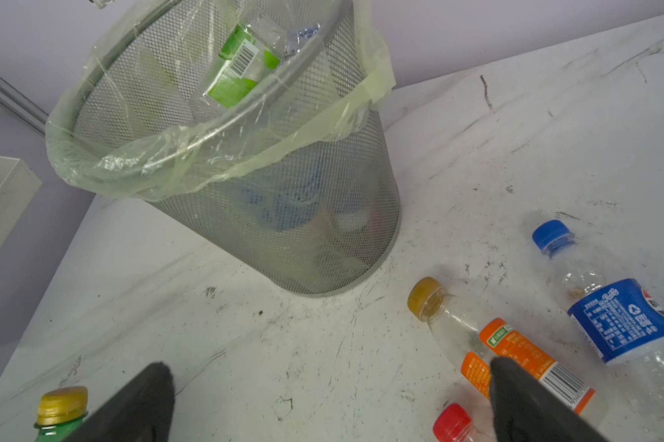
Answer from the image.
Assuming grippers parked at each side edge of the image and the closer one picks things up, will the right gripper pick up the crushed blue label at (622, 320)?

yes

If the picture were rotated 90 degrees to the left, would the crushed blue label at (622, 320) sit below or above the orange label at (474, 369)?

above

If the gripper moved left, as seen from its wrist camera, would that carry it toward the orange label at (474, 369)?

no

